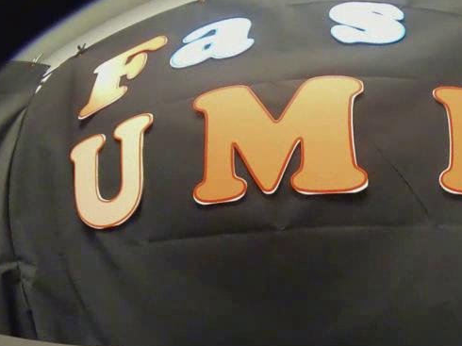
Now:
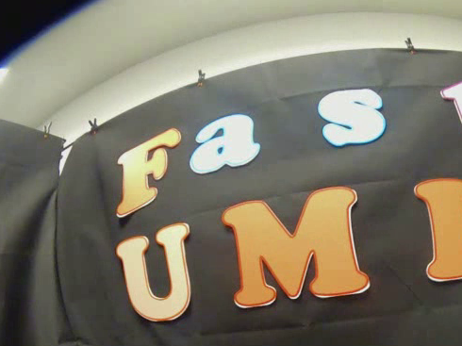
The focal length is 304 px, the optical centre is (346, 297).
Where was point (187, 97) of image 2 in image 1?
[185, 12]
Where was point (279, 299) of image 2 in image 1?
[250, 194]
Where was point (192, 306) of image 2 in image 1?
[142, 207]
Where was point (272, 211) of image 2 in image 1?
[255, 95]
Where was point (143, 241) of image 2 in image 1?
[100, 139]
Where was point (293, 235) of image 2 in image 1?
[278, 120]
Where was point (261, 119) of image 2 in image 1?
[261, 20]
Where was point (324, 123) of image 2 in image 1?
[334, 24]
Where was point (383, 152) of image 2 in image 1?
[400, 54]
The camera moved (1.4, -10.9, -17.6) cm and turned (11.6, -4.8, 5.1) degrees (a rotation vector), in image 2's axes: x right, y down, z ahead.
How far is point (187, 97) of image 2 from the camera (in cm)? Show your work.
Match in image 1: (185, 12)
Lens distortion: too large to triangulate
Depth ≈ 76.2 cm
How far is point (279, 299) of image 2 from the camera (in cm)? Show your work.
Match in image 1: (250, 194)
Lens distortion: too large to triangulate
Depth ≈ 81.1 cm
